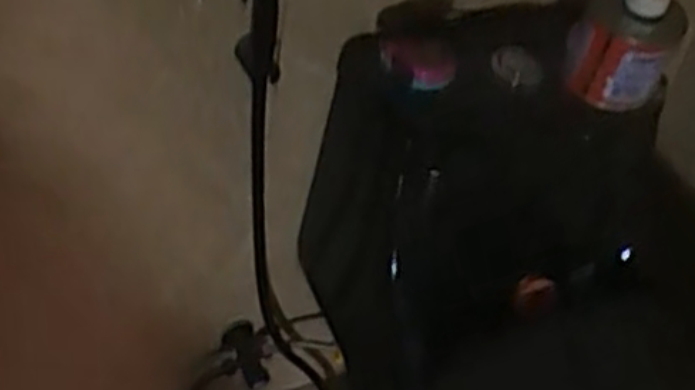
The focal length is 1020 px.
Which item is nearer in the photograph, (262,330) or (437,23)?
(437,23)

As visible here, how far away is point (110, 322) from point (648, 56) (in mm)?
724

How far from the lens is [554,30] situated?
46.42 inches

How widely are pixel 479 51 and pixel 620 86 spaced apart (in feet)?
0.50

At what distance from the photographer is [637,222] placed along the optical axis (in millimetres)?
1250

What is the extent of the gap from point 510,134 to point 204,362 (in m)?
0.51

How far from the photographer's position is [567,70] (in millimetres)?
1148

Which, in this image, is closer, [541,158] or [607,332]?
[541,158]

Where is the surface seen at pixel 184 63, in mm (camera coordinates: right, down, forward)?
(-169, -136, 1054)

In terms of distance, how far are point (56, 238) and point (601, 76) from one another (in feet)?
2.15

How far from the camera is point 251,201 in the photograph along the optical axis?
3.923 ft

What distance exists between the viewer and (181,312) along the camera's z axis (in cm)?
131.3

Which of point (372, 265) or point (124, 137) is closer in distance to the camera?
point (124, 137)

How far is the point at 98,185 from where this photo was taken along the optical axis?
115.8 centimetres

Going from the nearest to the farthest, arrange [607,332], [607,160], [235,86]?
[235,86]
[607,160]
[607,332]

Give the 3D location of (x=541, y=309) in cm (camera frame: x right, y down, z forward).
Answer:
(24.6, 14.7, 131.5)

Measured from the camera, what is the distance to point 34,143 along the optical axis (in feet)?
3.67

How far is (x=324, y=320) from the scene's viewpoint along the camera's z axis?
137.8 centimetres

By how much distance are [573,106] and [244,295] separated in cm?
47.4

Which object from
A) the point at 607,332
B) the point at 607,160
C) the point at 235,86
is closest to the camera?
the point at 235,86

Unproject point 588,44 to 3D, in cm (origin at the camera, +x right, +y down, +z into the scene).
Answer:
(25.7, -15.9, 113.4)

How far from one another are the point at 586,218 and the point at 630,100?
0.629ft

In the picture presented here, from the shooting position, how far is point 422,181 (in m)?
1.12
